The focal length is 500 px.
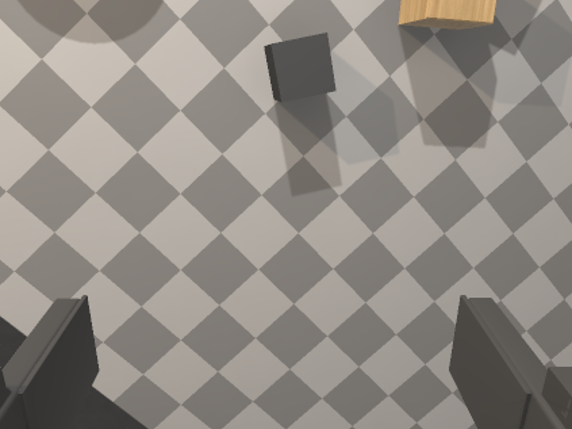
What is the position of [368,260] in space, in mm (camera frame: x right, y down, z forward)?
(75, 42, 458)

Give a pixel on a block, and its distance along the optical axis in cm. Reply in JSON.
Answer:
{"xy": [300, 68], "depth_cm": 36.1}

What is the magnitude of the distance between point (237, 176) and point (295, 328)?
154 mm

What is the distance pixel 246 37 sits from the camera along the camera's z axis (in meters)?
0.39

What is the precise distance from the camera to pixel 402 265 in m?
0.47

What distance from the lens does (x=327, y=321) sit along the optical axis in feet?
1.54

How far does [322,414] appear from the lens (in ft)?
1.63

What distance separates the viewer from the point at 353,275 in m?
0.46

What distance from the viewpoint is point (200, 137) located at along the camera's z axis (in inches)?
15.86

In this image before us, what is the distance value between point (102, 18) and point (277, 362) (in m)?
0.33

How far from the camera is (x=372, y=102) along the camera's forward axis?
41.8 cm

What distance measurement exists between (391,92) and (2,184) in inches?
12.71

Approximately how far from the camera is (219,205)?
42.1 cm

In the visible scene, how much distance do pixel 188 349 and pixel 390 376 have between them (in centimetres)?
20.0

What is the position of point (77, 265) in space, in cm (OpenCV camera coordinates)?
(-17.5, 4.3, 41.5)
